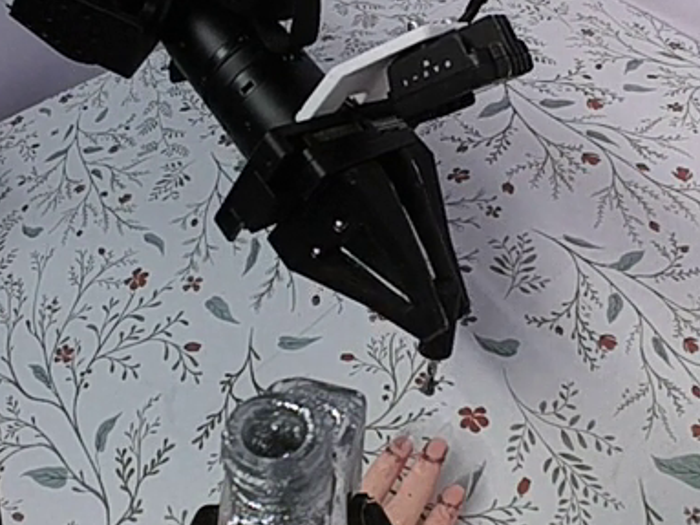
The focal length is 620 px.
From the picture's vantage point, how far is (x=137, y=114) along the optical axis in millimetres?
584

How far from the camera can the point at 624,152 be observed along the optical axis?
0.45 metres

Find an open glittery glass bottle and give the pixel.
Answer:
(287, 507)

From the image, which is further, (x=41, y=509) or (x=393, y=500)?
(x=41, y=509)

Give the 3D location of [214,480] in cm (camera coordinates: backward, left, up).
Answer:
(-32.5, 7.2, -12.1)

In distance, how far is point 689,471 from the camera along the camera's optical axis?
28.6 centimetres

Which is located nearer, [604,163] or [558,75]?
[604,163]

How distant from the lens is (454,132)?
19.37 inches

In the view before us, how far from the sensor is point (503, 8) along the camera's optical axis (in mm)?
625

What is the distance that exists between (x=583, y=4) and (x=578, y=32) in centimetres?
6.8

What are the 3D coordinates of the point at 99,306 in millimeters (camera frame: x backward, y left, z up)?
(-421, 178, -33)

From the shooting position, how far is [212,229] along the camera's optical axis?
45.7 centimetres

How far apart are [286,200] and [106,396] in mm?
201

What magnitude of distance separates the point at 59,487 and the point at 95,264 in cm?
18.3

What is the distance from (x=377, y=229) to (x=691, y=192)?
0.941 feet

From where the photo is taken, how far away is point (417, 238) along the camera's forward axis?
26.6 centimetres

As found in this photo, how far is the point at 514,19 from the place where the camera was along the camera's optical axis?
1.992ft

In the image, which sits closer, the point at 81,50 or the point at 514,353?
the point at 81,50
